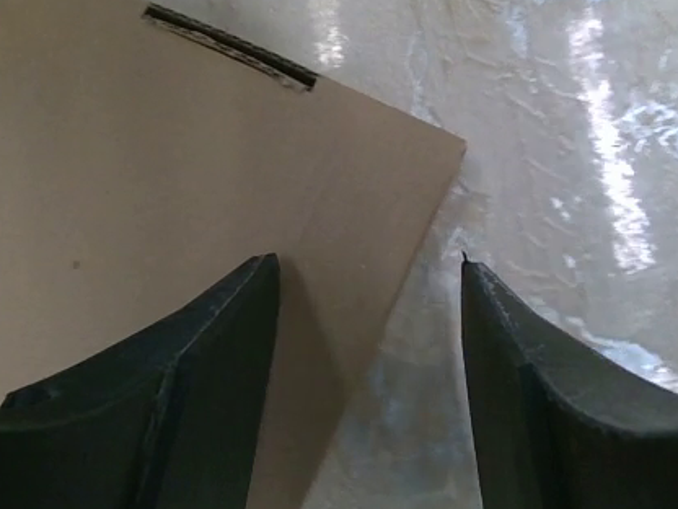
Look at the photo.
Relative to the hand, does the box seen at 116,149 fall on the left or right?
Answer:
left
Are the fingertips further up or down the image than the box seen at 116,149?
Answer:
down
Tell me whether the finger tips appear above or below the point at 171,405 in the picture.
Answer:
above
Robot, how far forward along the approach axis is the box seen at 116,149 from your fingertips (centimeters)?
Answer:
2.9
